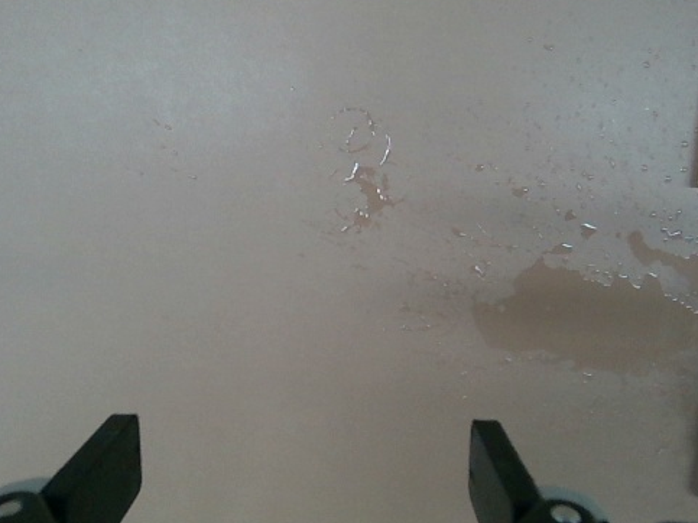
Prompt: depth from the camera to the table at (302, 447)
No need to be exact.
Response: ~0.64 meters.

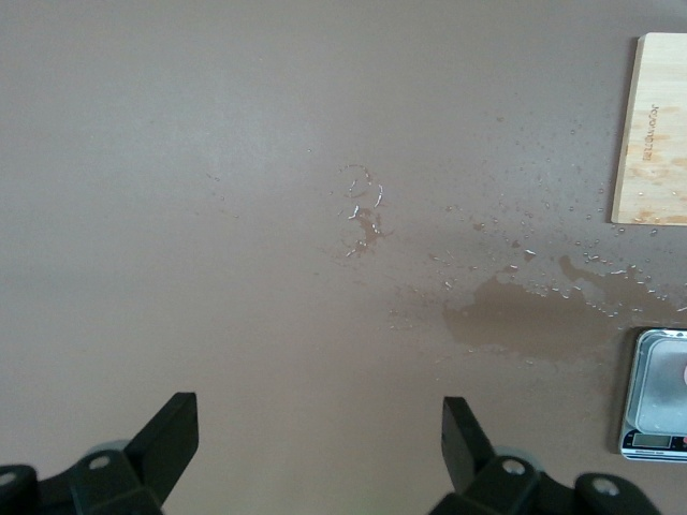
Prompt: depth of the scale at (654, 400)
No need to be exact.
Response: ~0.58 meters.

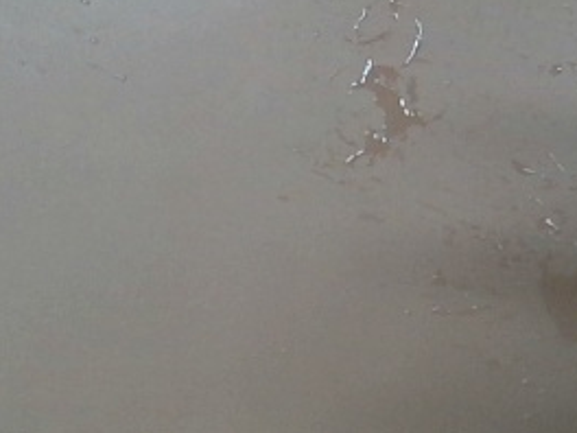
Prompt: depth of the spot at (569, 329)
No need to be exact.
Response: ~0.60 meters.

